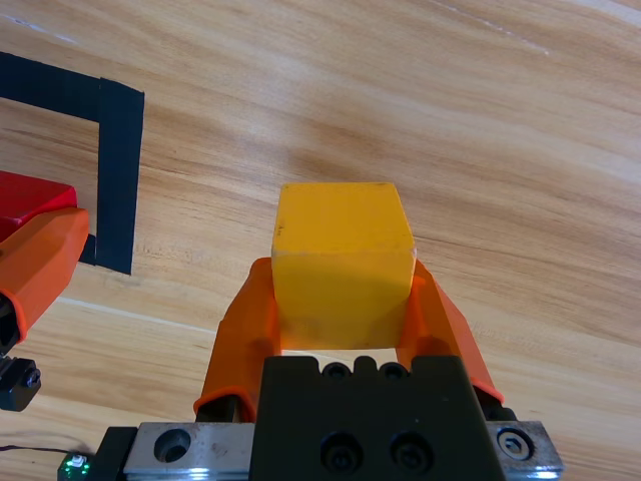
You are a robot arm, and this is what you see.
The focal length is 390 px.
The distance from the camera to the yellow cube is 4 inches.
